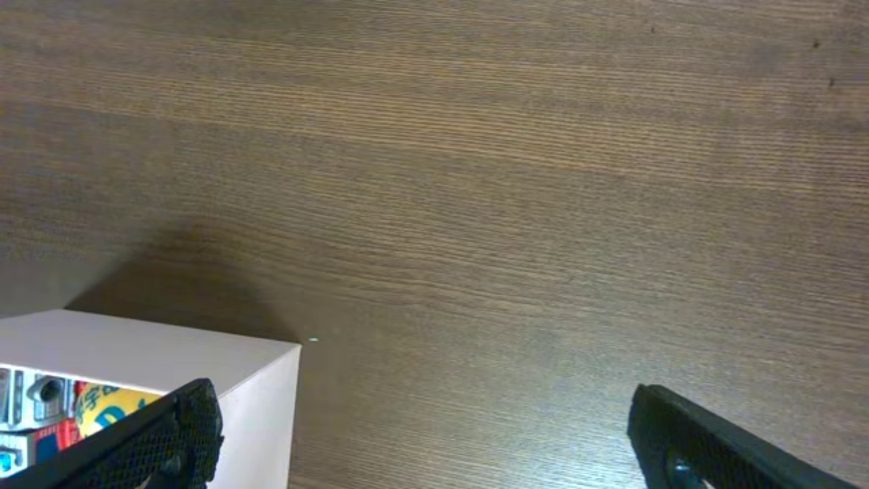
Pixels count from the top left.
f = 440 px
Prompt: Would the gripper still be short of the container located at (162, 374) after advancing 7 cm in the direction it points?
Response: yes

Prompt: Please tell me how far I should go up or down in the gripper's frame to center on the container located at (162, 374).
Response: Move the gripper 3.3 in down.

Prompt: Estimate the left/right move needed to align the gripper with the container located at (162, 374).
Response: That's 5.5 in to the left.

